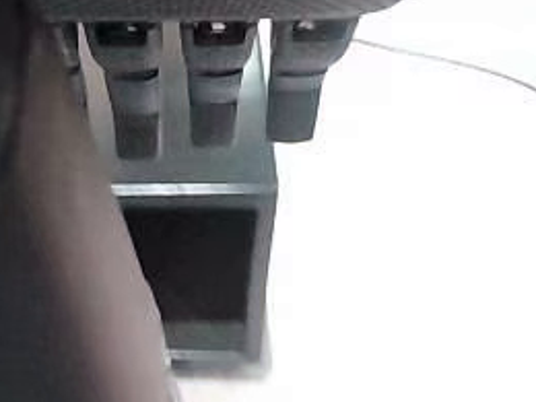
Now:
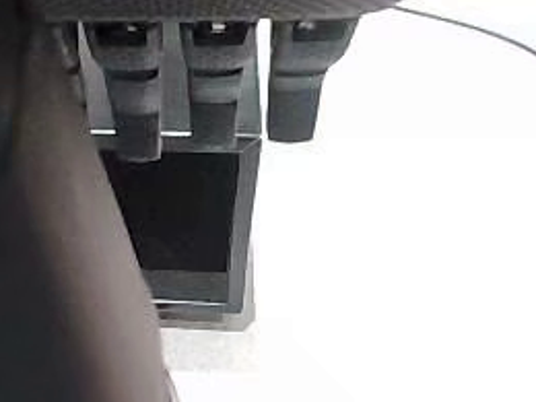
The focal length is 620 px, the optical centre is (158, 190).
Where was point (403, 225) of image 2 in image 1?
[417, 267]
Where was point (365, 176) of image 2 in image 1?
[376, 217]
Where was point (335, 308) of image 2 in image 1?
[354, 355]
